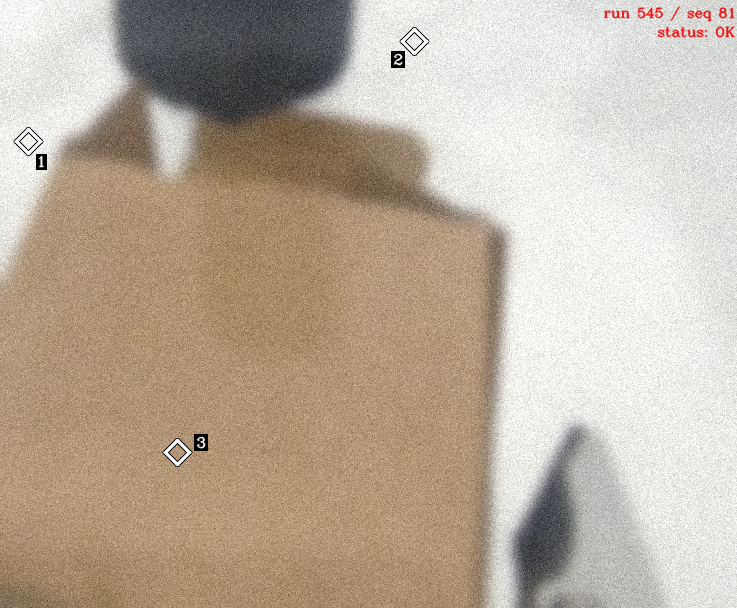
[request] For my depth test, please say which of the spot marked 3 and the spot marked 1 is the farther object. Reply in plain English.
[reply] Between the spot marked 1 and the spot marked 3, the one that lies farther from the camera is the spot marked 1.
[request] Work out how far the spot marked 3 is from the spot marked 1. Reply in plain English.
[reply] distance from the spot marked 3 to the spot marked 1 is roughly 19.6 centimetres
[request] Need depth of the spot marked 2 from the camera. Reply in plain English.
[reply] The spot marked 2 sits 29.7 centimetres from the camera.
